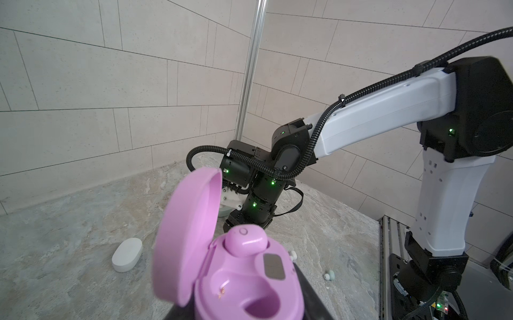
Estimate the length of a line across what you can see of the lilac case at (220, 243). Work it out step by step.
True size ≈ 5.4 cm
Endpoints: (155, 243), (279, 243)
Size in the image = 279 - 155 = 124 px
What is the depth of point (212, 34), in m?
0.623
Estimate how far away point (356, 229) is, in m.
0.584
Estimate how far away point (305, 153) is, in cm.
28.5
